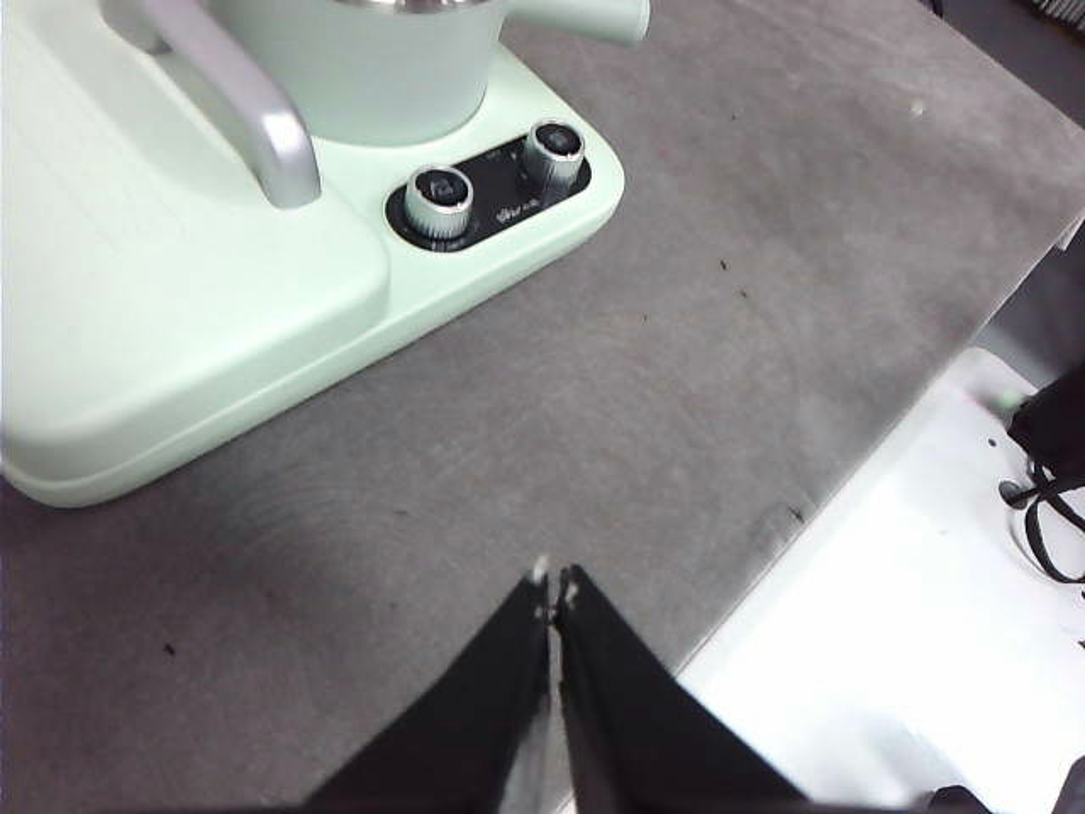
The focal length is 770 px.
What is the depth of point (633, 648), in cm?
9.3
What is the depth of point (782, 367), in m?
0.489
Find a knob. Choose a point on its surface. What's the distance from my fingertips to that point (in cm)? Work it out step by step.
Where the fingertips would meet: pixel (561, 592), depth ≈ 12.3 cm
Knob: pixel (438, 195), depth ≈ 37.8 cm
Ahead = object depth - fingertip depth = 37.8 - 12.3 = 25.5 cm
Right of the fingertips ≈ -5.8 cm
Down from the fingertips ≈ -13.4 cm
Total distance = sqrt(ahead^2 + right^2 + down^2) = sqrt(25.5^2 + (-5.8)^2 + (-13.4)^2) = 29.4 cm
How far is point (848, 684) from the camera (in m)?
0.401
